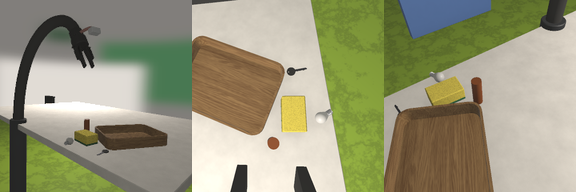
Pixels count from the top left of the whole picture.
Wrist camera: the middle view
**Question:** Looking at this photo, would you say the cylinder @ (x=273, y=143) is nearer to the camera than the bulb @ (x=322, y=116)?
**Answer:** Yes.

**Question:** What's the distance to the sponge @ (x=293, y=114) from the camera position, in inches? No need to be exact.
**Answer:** Roughly 16 in.

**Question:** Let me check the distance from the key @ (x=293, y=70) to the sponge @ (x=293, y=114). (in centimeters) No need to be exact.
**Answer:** About 13 cm.

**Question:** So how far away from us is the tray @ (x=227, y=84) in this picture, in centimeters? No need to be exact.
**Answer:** About 45 cm from the camera.

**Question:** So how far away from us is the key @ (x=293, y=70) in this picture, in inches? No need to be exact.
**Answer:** It's roughly 19 in from the lens.

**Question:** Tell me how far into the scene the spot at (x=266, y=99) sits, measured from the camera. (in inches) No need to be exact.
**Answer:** 18 in from the camera.

